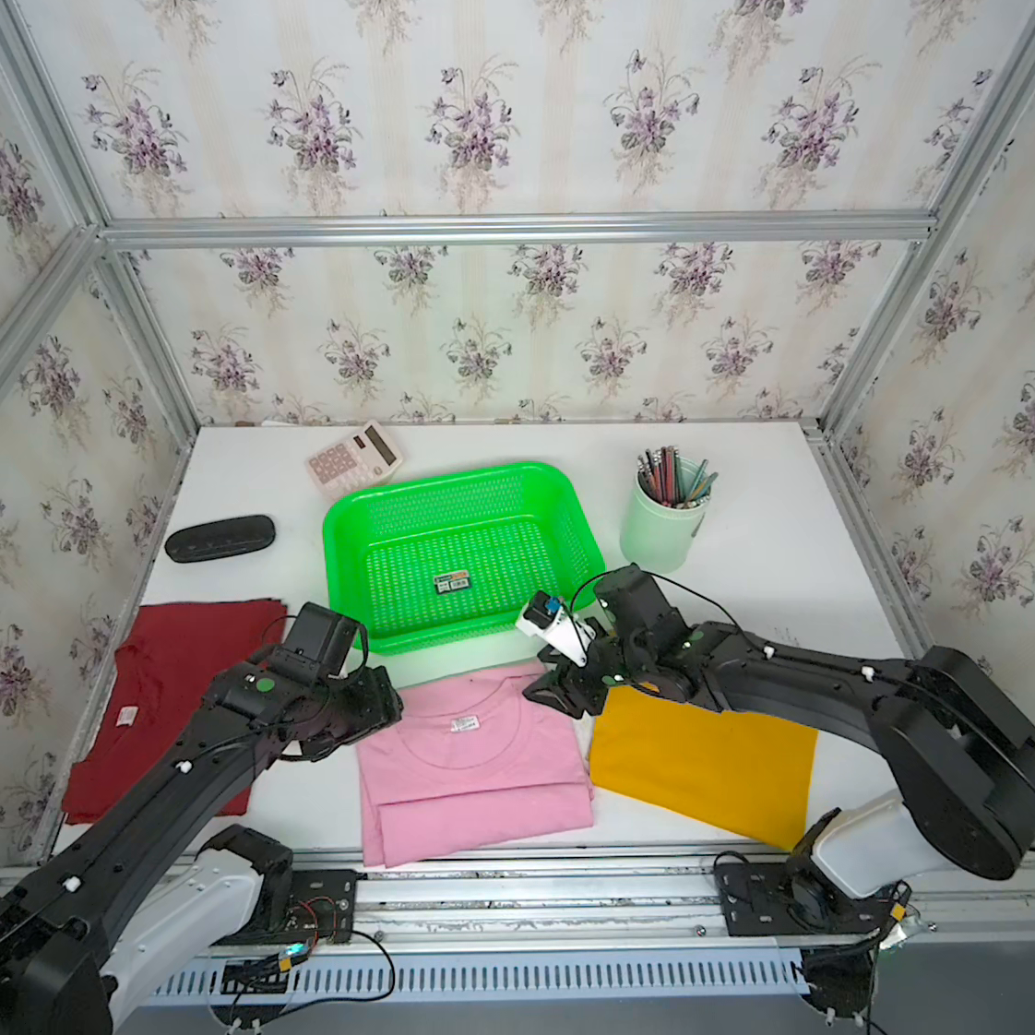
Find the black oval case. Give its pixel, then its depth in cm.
(224, 536), 103.7 cm
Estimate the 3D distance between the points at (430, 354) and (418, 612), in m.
0.450
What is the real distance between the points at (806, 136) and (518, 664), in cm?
80.9
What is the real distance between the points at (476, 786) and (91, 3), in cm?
102.2
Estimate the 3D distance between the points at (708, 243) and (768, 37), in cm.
27.4
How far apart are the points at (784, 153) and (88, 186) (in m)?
0.944
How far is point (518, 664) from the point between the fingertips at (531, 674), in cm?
7.0
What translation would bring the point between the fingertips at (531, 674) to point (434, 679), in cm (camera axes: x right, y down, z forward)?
-12.9, 2.3, 5.9
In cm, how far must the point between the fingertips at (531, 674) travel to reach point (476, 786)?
14.8
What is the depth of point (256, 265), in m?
1.040
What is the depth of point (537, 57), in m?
0.830
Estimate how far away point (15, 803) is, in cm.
81.7
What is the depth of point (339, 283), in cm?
107.4
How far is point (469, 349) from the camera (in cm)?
116.6
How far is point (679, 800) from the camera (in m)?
0.835
